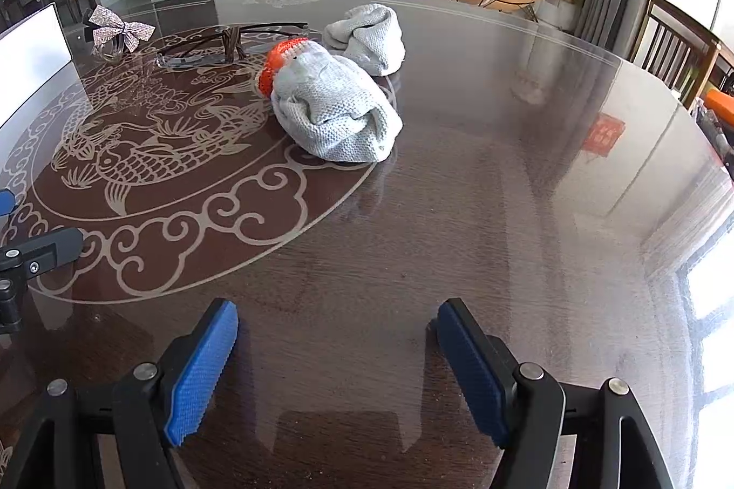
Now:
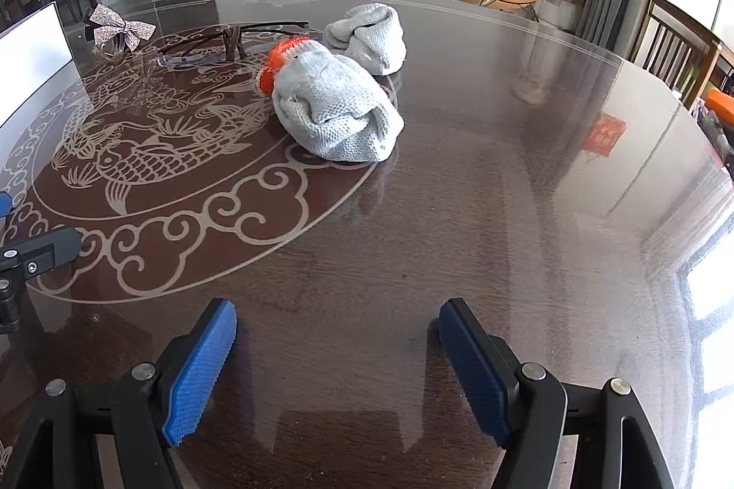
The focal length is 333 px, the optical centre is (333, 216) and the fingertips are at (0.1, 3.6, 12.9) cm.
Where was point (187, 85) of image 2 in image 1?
[186, 86]
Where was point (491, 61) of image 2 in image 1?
[490, 62]
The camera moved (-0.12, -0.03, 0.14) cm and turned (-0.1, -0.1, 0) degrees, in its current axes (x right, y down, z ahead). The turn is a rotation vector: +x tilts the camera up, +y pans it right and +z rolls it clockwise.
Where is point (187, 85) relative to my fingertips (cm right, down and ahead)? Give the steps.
In image 1: (186, 86)
Lens distortion: too large to triangulate
Depth by eye ≈ 23.3 cm
Right of the camera ≈ -11.6 cm
Down from the camera ≈ -10.5 cm
Offset = (right, down, depth) - fingertips = (-11.6, -10.5, 23.3) - (0.1, 3.6, 12.9) = (-11.7, -14.1, 10.4) cm
Would the fingertips close on that exact spot? no
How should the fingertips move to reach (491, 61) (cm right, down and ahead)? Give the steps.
In image 1: (490, 62)
Lens distortion: too large to triangulate
Depth by eye ≈ 25.9 cm
Right of the camera ≈ 14.7 cm
Down from the camera ≈ -14.3 cm
Offset = (right, down, depth) - fingertips = (14.7, -14.3, 25.9) - (0.1, 3.6, 12.9) = (14.6, -17.9, 13.0) cm
Would the fingertips close on that exact spot? no
